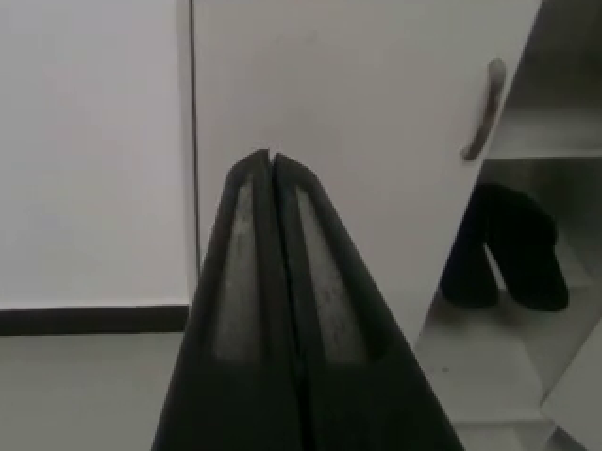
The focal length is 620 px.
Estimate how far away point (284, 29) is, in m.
0.396
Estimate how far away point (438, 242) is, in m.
0.546
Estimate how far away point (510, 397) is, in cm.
81.5
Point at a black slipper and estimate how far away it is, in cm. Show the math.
Location: (521, 231)
Edges: (493, 254), (556, 238)
Span in the image = sqrt((556 - 493)^2 + (254 - 238)^2) = 65 px
True span: about 7.6 cm
Distance from the camera = focal length * true span / span in the image = 620 * 7.6 / 65 = 72.5 cm
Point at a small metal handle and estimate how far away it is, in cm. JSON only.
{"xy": [497, 70], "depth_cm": 42.2}
